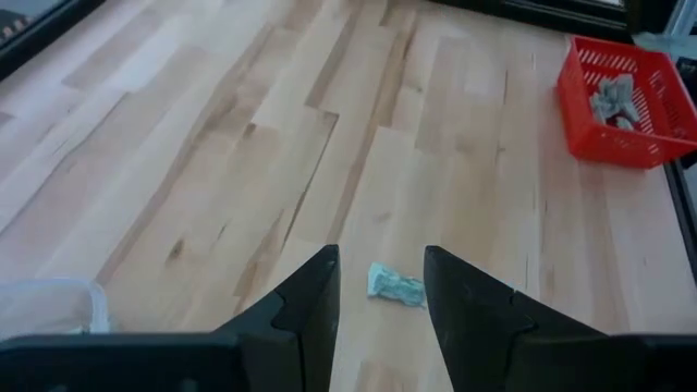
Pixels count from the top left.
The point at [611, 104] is two centimetres above the table.
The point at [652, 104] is two centimetres above the table.
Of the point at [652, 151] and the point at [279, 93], the point at [652, 151] is higher.
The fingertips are eighteen centimetres off the table.
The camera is twenty-eight centimetres above the table.
